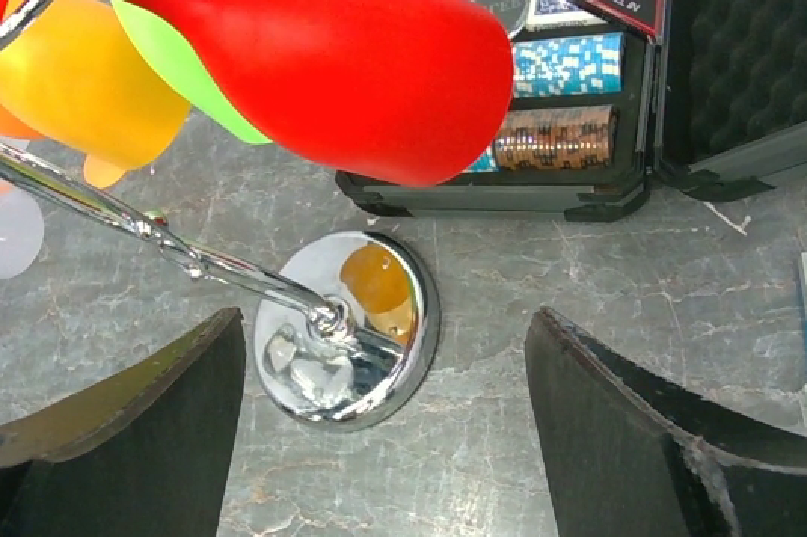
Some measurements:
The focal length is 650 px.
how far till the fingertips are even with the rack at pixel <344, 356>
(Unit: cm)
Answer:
14.2 cm
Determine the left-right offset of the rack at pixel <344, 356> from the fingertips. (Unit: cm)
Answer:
3.1 cm to the left
